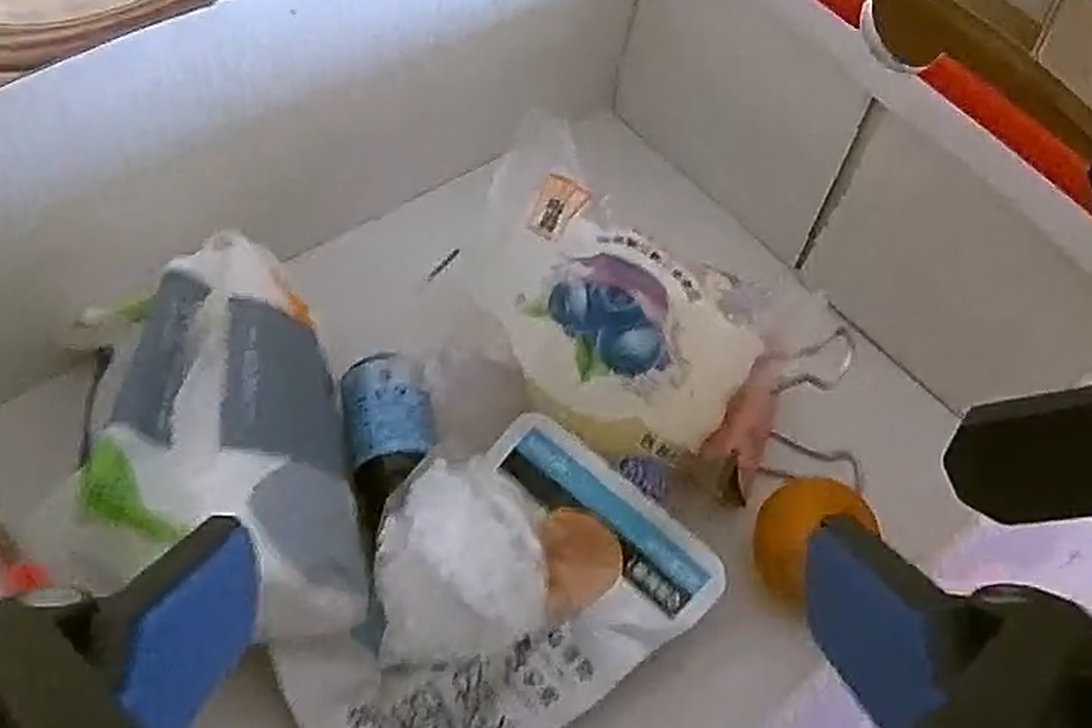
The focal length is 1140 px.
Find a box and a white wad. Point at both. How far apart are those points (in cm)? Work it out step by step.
Box: at (243, 41), depth ≈ 28.6 cm
White wad: at (457, 540), depth ≈ 25.2 cm
Offset across the image ≈ 13.4 cm
Depth offset = 28.6 − 25.2 = 3.4 cm
Total distance = √(offset across the image² + depth offset²) = √(13.4² + 3.4²) = 13.8 cm
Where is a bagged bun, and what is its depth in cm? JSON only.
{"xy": [619, 334], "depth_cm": 28.9}
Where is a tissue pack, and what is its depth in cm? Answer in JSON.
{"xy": [229, 423], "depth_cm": 25.4}
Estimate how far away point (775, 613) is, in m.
0.303
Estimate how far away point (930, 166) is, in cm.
32.6
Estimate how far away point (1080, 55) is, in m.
1.592
